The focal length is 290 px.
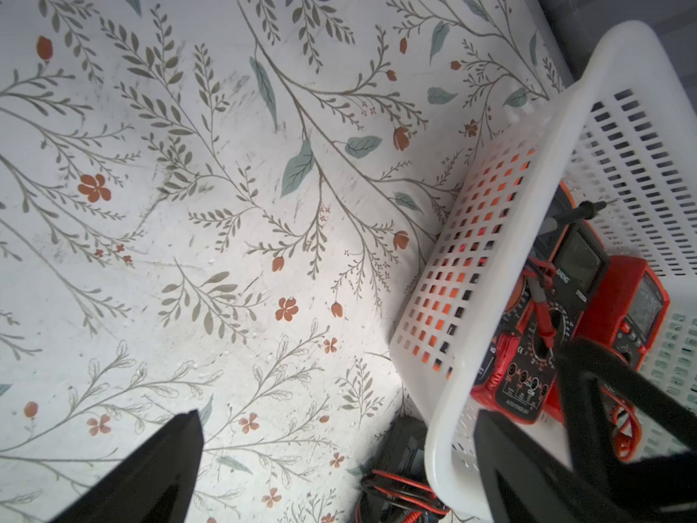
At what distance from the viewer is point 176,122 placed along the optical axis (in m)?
0.165

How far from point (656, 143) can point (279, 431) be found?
1.078ft

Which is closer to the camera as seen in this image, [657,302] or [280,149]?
[280,149]

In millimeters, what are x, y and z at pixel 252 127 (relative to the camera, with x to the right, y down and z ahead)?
(-61, -80, 184)

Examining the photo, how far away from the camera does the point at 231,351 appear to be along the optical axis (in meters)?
0.193

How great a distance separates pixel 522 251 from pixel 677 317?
0.337m

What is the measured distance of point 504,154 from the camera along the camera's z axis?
0.730 ft

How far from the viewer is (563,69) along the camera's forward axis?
0.309 meters

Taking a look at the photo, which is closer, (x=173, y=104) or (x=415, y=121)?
(x=173, y=104)

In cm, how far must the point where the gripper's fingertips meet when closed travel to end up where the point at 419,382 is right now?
9.6

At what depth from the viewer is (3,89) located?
0.133 m

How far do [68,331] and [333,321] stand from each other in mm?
160

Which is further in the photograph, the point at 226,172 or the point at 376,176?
the point at 376,176

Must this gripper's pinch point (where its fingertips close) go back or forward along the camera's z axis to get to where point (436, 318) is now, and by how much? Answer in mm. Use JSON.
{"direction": "forward", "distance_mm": 101}

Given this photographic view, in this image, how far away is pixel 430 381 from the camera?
167 mm

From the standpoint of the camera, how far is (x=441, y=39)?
0.238 meters

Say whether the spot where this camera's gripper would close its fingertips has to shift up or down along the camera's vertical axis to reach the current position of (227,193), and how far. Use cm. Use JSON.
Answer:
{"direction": "up", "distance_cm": 9.1}

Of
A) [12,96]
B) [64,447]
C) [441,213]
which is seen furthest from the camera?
[441,213]

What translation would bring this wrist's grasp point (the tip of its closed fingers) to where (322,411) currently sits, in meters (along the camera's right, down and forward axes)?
(-0.016, 0.059, 0.134)

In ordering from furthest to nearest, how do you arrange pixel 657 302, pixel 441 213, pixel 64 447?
pixel 657 302 → pixel 441 213 → pixel 64 447

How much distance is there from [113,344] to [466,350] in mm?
193

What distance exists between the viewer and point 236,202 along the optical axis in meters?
0.185

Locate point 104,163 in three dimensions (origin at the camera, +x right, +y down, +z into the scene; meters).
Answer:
(-0.133, -0.050, 0.153)

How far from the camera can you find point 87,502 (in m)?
0.059

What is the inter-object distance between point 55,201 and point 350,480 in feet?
0.902

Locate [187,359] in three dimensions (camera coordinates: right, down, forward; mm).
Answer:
(-103, 59, 182)

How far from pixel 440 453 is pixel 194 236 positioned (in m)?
0.173
